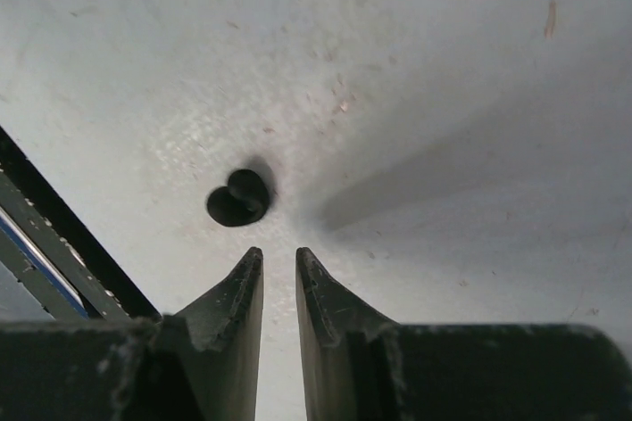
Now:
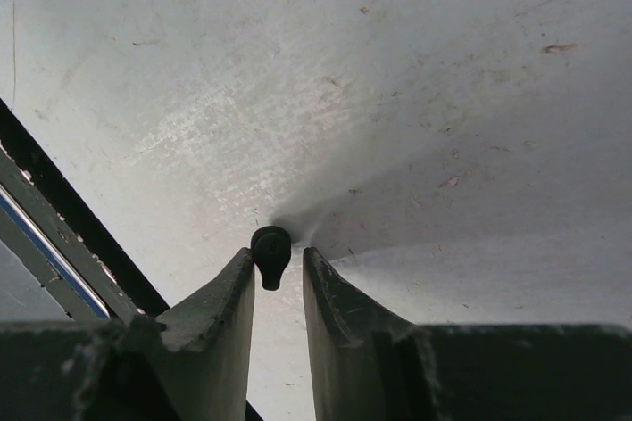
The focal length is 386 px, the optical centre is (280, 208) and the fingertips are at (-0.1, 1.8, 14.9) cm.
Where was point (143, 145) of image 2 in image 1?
[93, 115]
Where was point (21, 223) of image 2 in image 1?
out of view
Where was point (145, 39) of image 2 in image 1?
[81, 7]
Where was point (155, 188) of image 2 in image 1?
[108, 157]
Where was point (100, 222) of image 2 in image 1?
[65, 203]
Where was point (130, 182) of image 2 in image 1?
[86, 154]
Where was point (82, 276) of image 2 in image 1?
[53, 262]
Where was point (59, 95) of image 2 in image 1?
[16, 75]
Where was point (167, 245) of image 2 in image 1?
[125, 216]
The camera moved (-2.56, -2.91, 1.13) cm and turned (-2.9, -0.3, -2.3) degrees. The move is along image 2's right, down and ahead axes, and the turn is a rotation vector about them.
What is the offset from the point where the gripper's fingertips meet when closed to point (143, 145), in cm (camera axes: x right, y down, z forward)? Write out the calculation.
In image 1: (93, 115)
Lens distortion: small
Without the rotation = (93, 115) rotated by (2.9, 0.3, 2.3) degrees = (97, 87)
Disparity in y = 87 − 145 = -58 px
Pixels from centre = 87 − 208 = -121 px
Depth = (focal length × move down − pixels from centre × move ahead) / disparity = (386 × (-2.91) − (-121) × 1.13) / (-58) = (-1123.26 − (-136.73)) / (-58) = -986.53 / (-58) = 17.0 cm
Right of the camera = (x − centre x) × depth / focal length = (143 − 280) × 17.0 / 386 = -6.0 cm
Down from the camera = (y − centre y) × depth / focal length = (145 − 208) × 17.0 / 386 = -2.8 cm
Offset = (right, down, depth) − fingertips = (-6.0, -2.8, 17.0) − (-0.1, 1.8, 14.9) = (-5.9, -4.6, 2.1) cm
If I closed now, would that point be between the fingertips? no
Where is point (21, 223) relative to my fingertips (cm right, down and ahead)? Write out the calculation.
In image 1: out of view, so can't triangulate
Estimated depth ≈ 27.9 cm
Right of the camera ≈ -18.9 cm
Down from the camera ≈ 1.1 cm
Offset = (right, down, depth) − fingertips = (-18.9, 1.1, 27.9) − (-0.1, 1.8, 14.9) = (-18.8, -0.7, 13.0) cm
If I closed now, would that point be between the fingertips? no
